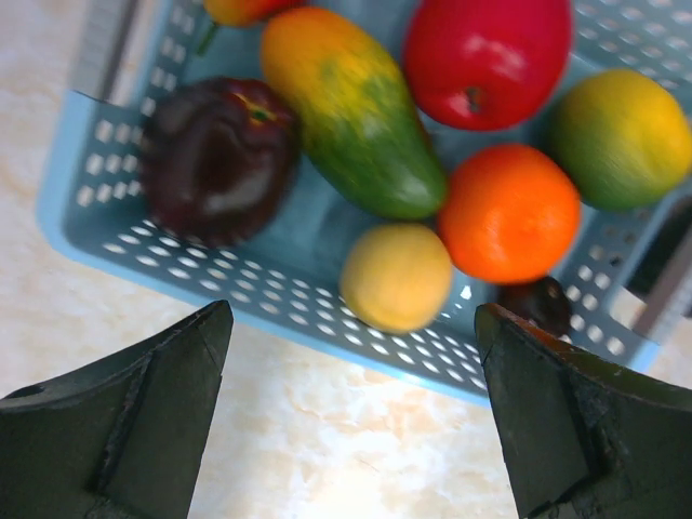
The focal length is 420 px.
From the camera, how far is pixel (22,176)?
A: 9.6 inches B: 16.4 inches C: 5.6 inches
A
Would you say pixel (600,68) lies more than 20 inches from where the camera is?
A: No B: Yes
A
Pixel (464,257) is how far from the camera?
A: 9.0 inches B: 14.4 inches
A
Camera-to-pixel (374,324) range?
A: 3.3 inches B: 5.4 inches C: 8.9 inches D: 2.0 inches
C
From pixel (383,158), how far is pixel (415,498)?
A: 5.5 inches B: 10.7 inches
B
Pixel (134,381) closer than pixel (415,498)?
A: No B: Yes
B
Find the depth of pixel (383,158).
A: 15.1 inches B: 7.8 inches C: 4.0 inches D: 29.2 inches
B
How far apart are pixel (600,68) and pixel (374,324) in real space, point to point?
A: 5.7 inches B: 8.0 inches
B
